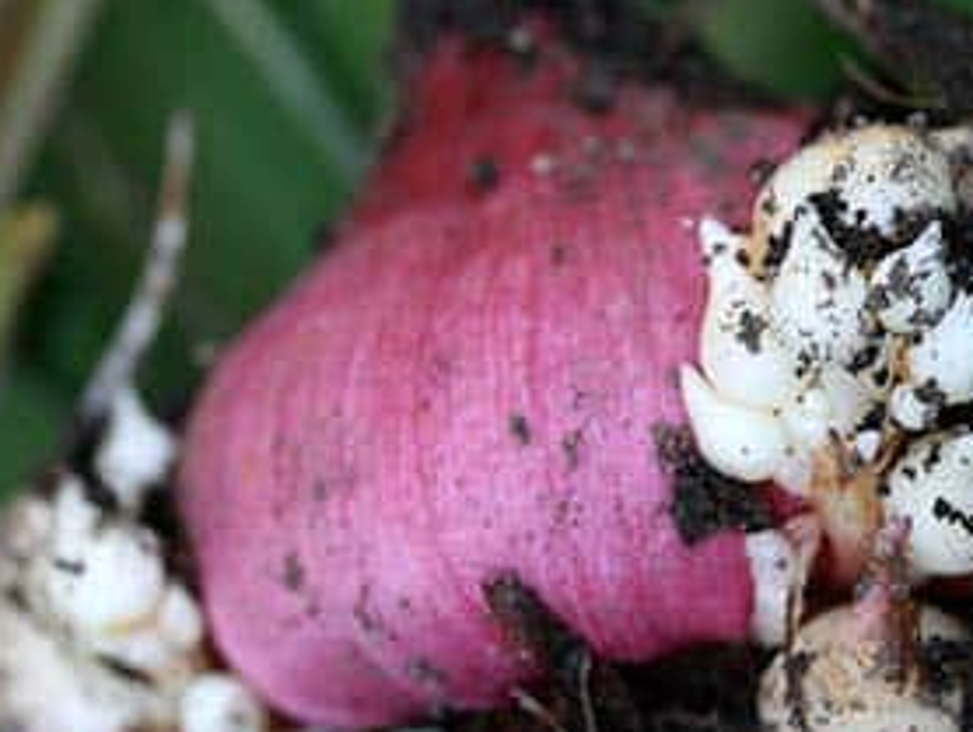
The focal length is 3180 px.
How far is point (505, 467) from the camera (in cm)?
18.3
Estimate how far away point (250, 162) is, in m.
0.24
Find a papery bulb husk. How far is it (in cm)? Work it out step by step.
Pixel: (474, 401)
Endpoints: (313, 723), (642, 85)
Size in the image = sqrt((642 - 313)^2 + (723 - 85)^2) = 718 px
Actual size: about 4.3 cm
Distance from the camera = focal length * actual size / size in the image = 3180 * 4.3 / 718 = 19.0 cm
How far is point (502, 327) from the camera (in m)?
0.18
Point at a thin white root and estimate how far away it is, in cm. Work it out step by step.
Pixel: (148, 281)
Endpoints: (103, 415), (187, 113)
Size in the image = sqrt((187 - 103)^2 + (415 - 113)^2) = 313 px
Actual size: about 2.1 cm
Distance from the camera = focal length * actual size / size in the image = 3180 * 2.1 / 313 = 21.3 cm
